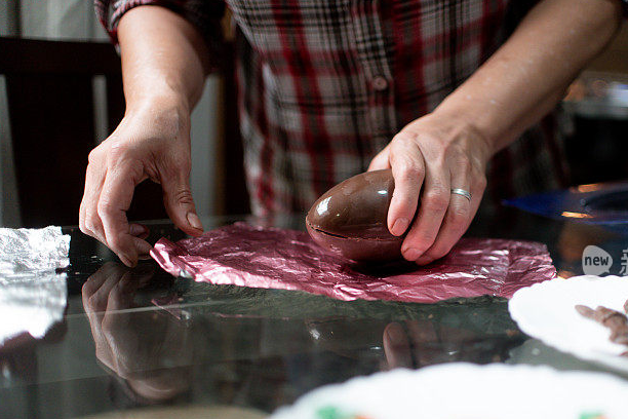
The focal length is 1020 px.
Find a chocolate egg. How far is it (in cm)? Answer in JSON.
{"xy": [356, 219], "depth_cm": 92.3}
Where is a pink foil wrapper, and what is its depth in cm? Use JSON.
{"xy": [345, 278], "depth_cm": 91.8}
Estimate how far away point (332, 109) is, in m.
1.311
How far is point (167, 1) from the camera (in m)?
1.241
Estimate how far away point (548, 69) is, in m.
1.129
